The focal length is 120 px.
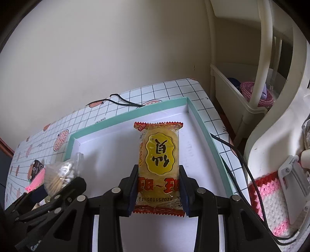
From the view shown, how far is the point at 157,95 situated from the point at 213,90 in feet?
0.709

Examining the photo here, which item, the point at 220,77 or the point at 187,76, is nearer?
the point at 220,77

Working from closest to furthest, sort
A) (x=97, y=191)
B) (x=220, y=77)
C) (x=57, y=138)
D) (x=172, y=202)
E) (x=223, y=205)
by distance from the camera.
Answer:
(x=223, y=205), (x=172, y=202), (x=97, y=191), (x=220, y=77), (x=57, y=138)

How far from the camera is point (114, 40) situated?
8.89 inches

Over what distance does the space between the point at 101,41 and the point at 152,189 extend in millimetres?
361

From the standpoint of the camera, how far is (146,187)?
0.095 metres

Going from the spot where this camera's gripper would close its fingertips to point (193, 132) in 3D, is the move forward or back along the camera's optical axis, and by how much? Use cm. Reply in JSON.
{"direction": "forward", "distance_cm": 4.0}

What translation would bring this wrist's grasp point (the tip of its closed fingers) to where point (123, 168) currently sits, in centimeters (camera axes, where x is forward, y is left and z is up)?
(3.0, 4.9, -0.8)

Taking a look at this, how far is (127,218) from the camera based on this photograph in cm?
11.7

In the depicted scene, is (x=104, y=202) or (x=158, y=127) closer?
(x=104, y=202)

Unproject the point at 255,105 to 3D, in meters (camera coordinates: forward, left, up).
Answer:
(0.148, -0.168, 0.054)

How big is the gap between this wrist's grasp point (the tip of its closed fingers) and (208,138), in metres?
0.069

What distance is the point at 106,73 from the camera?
30.5 cm

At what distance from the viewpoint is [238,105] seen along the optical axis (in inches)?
7.97

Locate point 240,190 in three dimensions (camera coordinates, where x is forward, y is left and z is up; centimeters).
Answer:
(10.8, -10.1, -6.5)

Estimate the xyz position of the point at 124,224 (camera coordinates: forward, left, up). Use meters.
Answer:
(0.113, 0.041, -0.108)

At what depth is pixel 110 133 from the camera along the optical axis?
0.203 m

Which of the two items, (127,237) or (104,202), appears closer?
(104,202)

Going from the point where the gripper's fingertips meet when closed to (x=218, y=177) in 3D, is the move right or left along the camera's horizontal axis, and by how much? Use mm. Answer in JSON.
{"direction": "right", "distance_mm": 68}

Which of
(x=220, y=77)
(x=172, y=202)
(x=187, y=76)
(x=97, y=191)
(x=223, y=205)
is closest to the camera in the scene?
(x=223, y=205)

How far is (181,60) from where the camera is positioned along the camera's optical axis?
0.949ft

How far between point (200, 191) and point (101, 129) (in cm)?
18.8

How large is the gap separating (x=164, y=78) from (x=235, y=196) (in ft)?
1.161

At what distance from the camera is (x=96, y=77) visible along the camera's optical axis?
30.8 cm

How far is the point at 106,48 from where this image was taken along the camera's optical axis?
0.241 m

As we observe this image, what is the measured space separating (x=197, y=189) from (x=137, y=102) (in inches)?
8.58

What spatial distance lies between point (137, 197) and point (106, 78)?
354 millimetres
